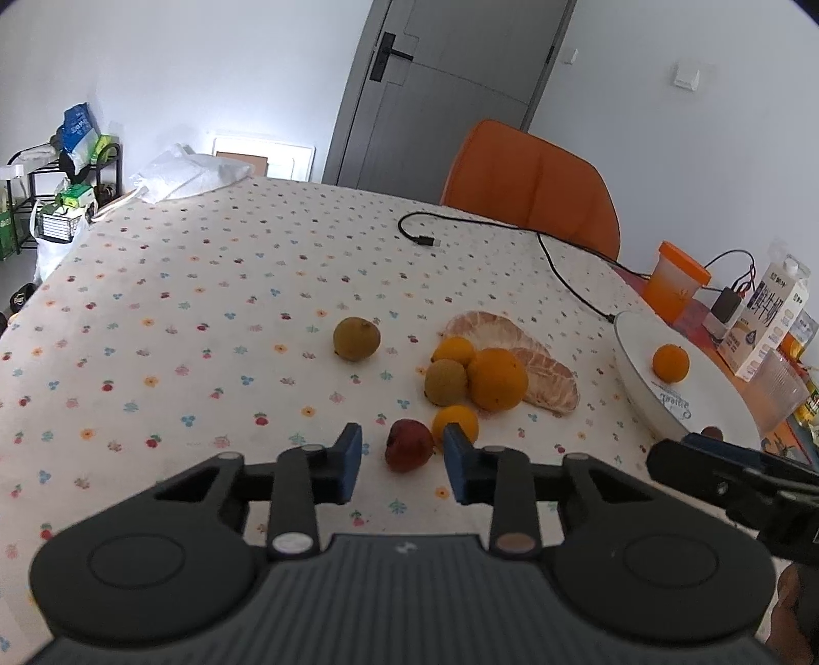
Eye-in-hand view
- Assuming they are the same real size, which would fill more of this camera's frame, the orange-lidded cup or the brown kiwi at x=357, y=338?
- The brown kiwi.
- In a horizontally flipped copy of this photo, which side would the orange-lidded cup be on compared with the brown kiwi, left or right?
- Left.
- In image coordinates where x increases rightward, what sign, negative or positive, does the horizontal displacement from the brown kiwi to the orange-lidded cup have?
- Positive.
